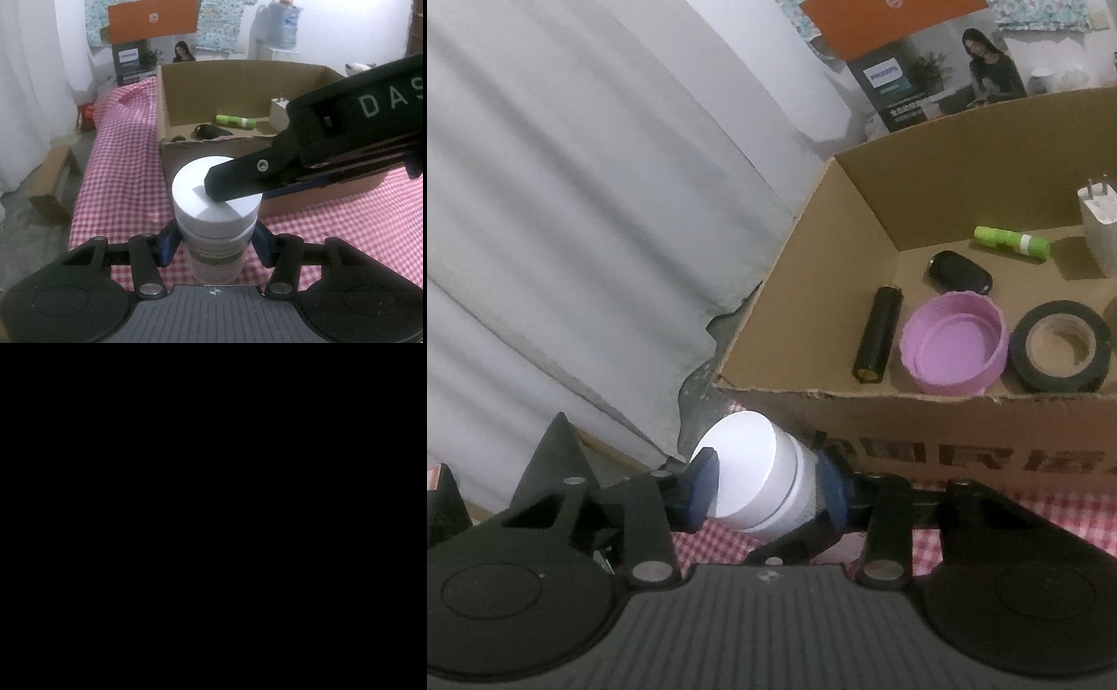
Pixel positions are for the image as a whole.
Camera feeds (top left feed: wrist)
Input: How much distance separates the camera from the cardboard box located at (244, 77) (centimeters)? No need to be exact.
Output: 33
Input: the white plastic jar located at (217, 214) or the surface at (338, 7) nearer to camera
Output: white plastic jar located at (217, 214)
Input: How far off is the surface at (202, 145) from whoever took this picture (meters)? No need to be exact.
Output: 0.15
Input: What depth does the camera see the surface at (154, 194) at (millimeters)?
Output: 257
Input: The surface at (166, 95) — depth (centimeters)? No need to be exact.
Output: 33
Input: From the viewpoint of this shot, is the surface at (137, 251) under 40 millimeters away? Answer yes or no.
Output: No.
